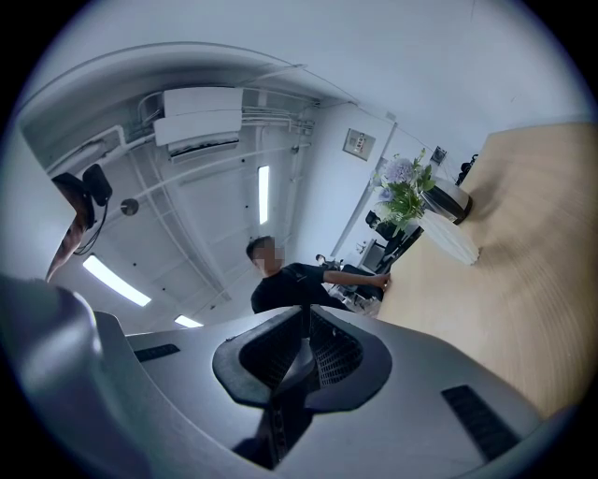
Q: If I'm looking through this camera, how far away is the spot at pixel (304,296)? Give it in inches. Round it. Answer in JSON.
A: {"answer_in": 33}
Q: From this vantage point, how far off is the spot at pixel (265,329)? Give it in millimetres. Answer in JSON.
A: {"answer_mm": 65}
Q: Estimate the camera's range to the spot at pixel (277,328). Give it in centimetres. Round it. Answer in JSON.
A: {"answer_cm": 7}
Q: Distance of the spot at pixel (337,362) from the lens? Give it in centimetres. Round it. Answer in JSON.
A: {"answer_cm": 7}
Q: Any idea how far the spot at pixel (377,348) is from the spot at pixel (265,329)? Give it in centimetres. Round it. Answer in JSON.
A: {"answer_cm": 6}
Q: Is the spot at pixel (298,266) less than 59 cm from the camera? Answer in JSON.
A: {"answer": false}
